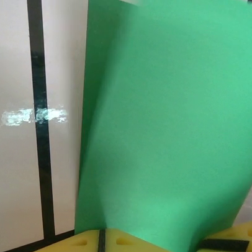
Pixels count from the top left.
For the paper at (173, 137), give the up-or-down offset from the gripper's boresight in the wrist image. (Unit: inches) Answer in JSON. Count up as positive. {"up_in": 1.3}
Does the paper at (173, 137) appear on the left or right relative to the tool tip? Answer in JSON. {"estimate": "right"}
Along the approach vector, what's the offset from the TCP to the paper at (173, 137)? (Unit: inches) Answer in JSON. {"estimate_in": 0.9}
